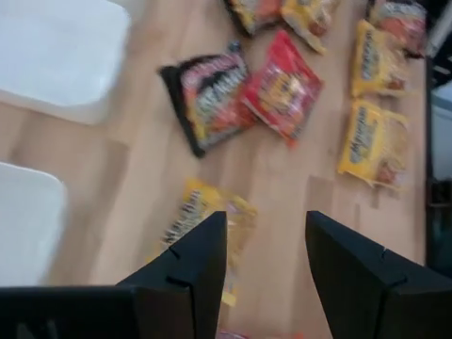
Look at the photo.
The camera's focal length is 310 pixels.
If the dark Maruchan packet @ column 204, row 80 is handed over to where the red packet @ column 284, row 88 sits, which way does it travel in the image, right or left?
right
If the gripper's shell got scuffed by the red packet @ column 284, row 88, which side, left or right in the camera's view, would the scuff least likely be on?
left
